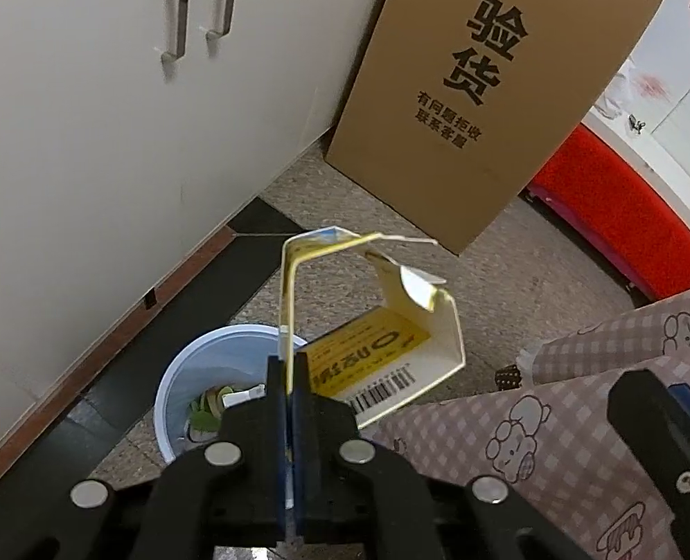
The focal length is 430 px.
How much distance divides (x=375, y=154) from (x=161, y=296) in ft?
1.898

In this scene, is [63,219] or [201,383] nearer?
[63,219]

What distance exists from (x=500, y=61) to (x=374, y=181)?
0.453 meters

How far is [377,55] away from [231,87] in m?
0.408

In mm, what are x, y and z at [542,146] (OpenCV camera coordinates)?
(400, -256, 757)

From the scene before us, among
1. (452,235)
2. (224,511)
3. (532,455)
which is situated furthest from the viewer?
(452,235)

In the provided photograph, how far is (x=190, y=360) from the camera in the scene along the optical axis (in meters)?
0.513

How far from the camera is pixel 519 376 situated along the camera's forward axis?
1.747 ft

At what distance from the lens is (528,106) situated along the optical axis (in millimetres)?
711

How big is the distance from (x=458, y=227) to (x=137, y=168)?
2.501ft

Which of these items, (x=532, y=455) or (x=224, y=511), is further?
(x=532, y=455)

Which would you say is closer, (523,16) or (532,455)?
(532,455)

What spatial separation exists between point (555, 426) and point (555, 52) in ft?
2.051

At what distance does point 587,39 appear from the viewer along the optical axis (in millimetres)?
555

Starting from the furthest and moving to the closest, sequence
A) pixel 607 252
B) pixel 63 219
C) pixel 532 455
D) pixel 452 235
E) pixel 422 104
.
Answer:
pixel 607 252
pixel 452 235
pixel 422 104
pixel 63 219
pixel 532 455

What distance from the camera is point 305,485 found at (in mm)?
72

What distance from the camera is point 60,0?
0.206 metres

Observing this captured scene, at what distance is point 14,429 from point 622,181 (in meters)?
1.533

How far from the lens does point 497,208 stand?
0.919 m

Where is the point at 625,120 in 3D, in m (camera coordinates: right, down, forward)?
(0.903, -0.473, 1.061)

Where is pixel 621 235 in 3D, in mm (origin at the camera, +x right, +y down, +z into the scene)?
(875, -126, 1127)

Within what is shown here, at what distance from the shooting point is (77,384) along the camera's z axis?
634mm

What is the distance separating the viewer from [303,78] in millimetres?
691
